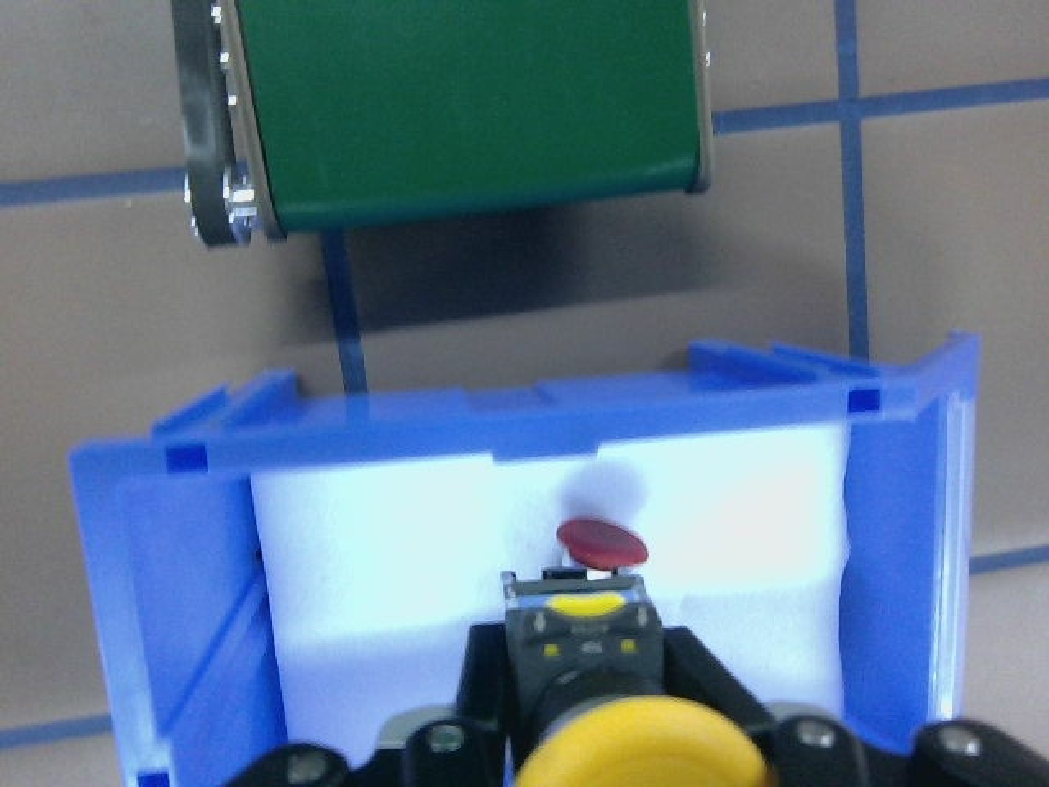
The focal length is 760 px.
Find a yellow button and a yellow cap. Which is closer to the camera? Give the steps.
Yellow button: pixel (581, 605), depth ~ 15.6 cm
Yellow cap: pixel (653, 741), depth ~ 11.0 cm
Comparison: 11.0 < 15.6
Closer: yellow cap
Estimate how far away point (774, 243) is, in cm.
35.2
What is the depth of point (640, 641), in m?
0.15
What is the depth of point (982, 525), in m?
0.39
